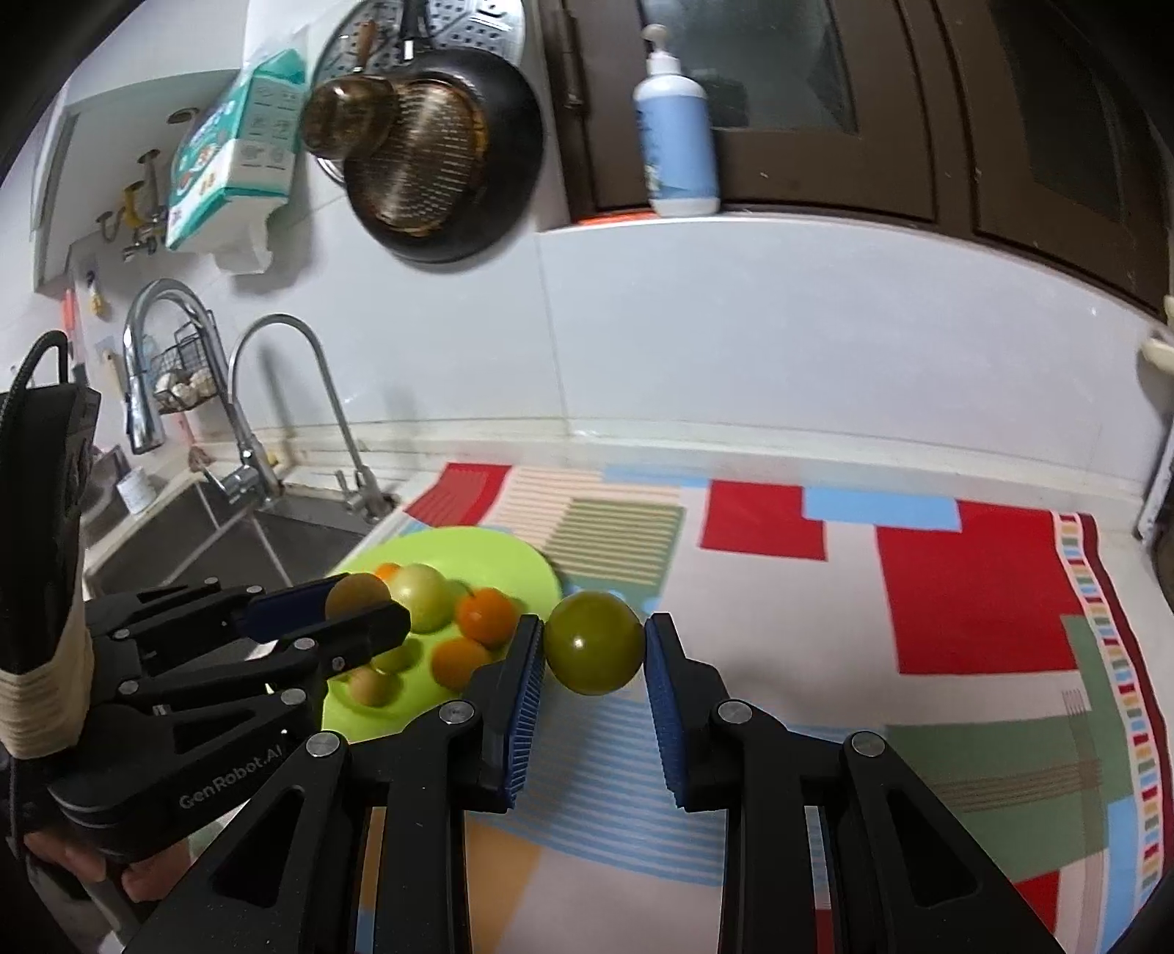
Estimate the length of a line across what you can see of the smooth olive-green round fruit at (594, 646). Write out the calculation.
Real size: about 2.7 cm
Endpoints: (594, 591), (594, 696)
Size in pixels = 696 - 591 = 105 px
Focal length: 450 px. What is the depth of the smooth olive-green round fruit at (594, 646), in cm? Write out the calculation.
Depth = focal length * real size / size in pixels = 450 * 2.7 / 105 = 11.6 cm
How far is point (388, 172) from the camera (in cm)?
29.5
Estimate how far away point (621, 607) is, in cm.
11.4
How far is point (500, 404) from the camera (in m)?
0.465
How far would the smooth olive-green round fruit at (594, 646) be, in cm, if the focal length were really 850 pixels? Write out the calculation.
Depth = focal length * real size / size in pixels = 850 * 2.7 / 105 = 21.9 cm
